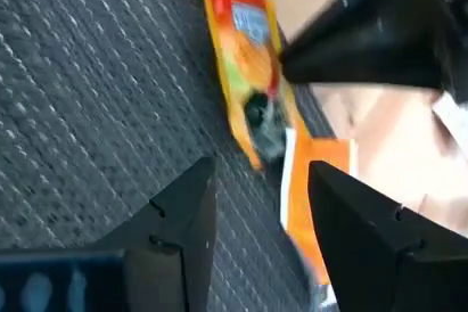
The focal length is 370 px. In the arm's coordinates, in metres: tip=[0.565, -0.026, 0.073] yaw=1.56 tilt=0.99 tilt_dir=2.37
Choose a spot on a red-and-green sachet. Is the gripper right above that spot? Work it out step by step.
Red-and-green sachet: at (247, 73)
Spot straight below the gripper: (178, 185)
Gap right in the image ≈ 0.026 m
Gap up in the image ≈ 0.049 m
Image right, in the arm's axes = (cos(yaw), sin(yaw)) = (cos(1.56), sin(1.56)) = (0.011, 1.000)
Image up, in the arm's axes = (-sin(yaw), cos(yaw)) = (-1.000, 0.011)
Move = gap right * image right + gap up * image up = 0.026 * (0.011, 1.000) + 0.049 * (-1.000, 0.011) = (-0.049, 0.027) m
New position = tip + move = (0.565, -0.026) + (-0.049, 0.027) = (0.516, 0.001) m
Distance to move = sqrt((-0.049)^2 + 0.027^2) = 0.056 m
Lined up (within 0.02 m)? 0.056 >= 0.02, so no
